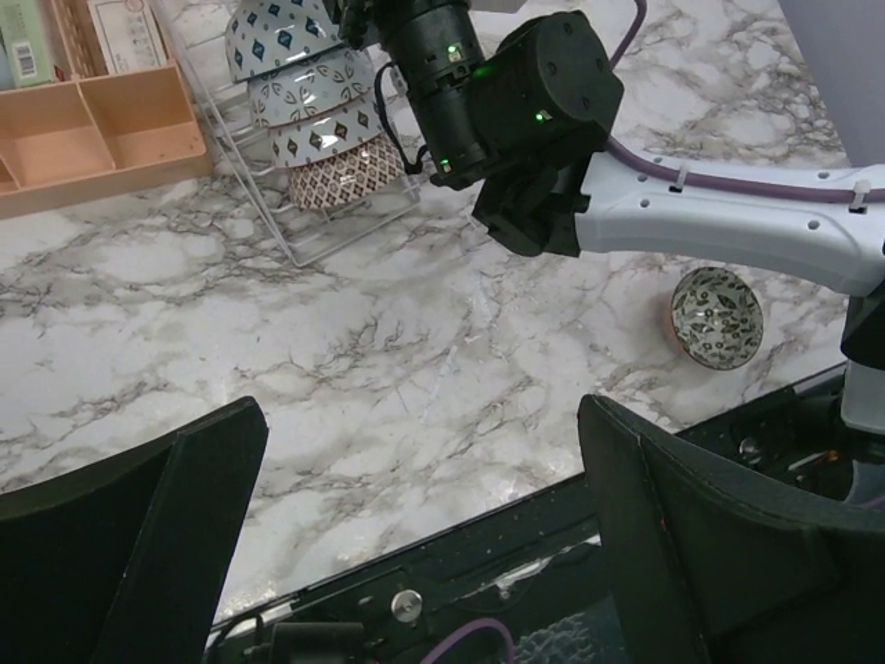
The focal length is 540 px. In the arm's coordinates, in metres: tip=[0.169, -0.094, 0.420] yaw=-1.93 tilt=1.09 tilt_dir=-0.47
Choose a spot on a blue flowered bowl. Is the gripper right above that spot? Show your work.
Blue flowered bowl: at (271, 33)
Where the gripper would land: (351, 441)
Error right in the image ≈ -0.078 m
Error up in the image ≈ 0.292 m
Image right, in the arm's axes = (cos(yaw), sin(yaw)) = (cos(-1.93), sin(-1.93)) = (-0.352, -0.936)
Image up, in the arm's axes = (-sin(yaw), cos(yaw)) = (0.936, -0.352)
Move = error right · image right + error up · image up = -0.078 · (-0.352, -0.936) + 0.292 · (0.936, -0.352) = (0.301, -0.030) m
New position = tip + move = (0.169, -0.094) + (0.301, -0.030) = (0.470, -0.124) m
Length of the move = √(0.301² + (-0.030)²) = 0.302 m
Lined up (within 0.02 m)? 0.302 ≥ 0.02, so no
